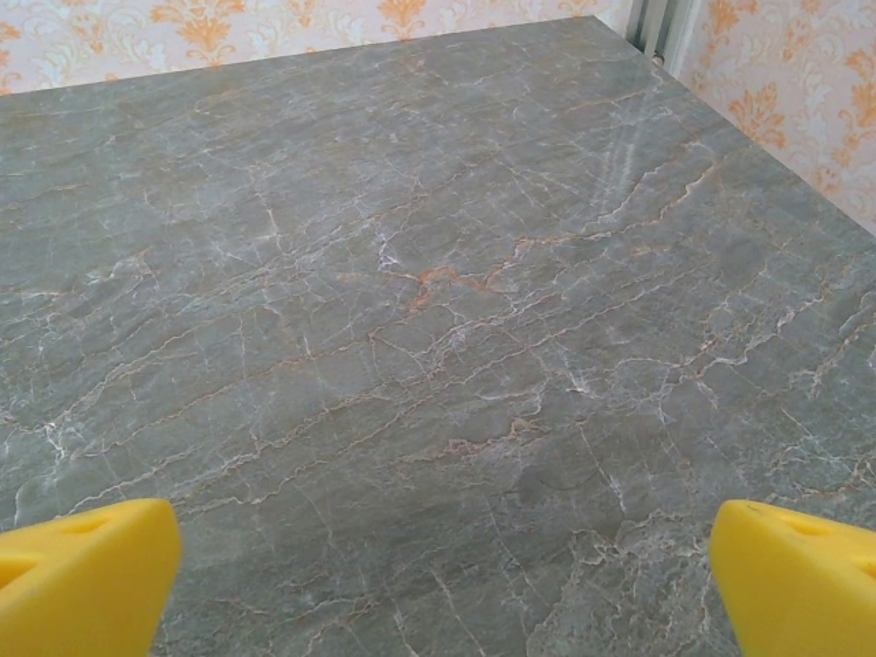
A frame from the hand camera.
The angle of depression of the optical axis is 49°.
